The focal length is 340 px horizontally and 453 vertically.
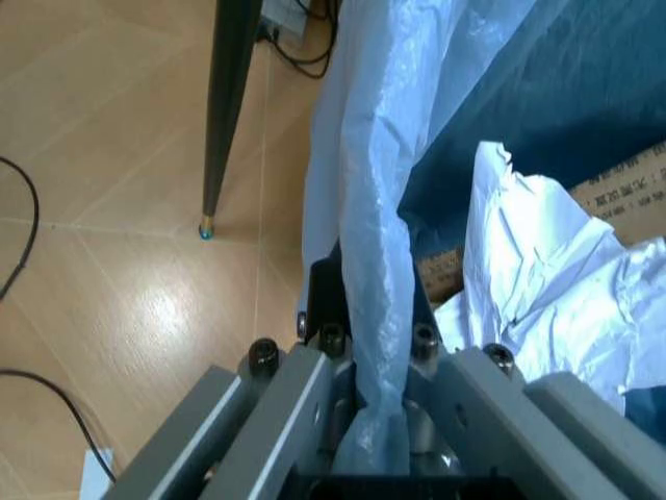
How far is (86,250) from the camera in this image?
2.278 feet

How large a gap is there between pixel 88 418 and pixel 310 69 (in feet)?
2.612

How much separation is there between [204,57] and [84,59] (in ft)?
0.850

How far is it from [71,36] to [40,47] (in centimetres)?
6.3

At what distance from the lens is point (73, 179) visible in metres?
0.709

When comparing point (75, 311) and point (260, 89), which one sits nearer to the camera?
point (75, 311)

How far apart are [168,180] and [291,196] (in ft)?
0.941

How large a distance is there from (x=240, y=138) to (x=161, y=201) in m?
0.218

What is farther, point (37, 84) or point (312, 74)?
point (312, 74)

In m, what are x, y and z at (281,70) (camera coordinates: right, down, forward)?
(-0.133, -0.364, 0.902)

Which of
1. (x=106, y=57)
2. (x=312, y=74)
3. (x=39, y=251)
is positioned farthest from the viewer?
(x=312, y=74)

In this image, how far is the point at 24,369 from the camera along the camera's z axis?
63.2cm

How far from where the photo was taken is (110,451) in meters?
0.651

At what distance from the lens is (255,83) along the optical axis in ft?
2.867

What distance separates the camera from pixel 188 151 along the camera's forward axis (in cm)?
79.3

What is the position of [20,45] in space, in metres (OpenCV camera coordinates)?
(-0.680, -0.338, 0.733)

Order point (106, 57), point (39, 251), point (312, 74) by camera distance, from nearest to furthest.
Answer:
point (39, 251) → point (106, 57) → point (312, 74)

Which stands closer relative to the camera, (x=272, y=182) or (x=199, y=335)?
(x=199, y=335)

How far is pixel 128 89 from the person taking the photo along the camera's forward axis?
77.6cm

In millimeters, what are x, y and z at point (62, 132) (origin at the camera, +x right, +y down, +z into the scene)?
(-578, -192, 719)

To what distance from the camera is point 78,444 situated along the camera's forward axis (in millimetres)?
638

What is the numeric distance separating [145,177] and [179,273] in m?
0.182

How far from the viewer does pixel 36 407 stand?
62.8cm
